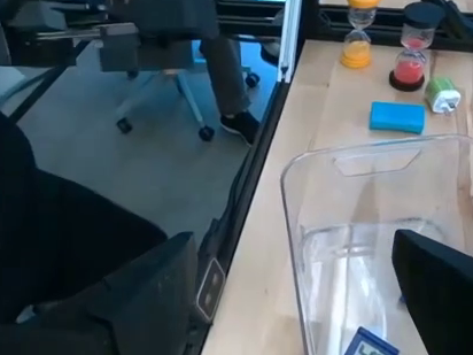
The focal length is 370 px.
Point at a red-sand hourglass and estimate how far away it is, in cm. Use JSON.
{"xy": [424, 13], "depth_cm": 42.9}
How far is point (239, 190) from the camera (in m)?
0.419
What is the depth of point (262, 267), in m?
0.361
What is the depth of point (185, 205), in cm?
144.3
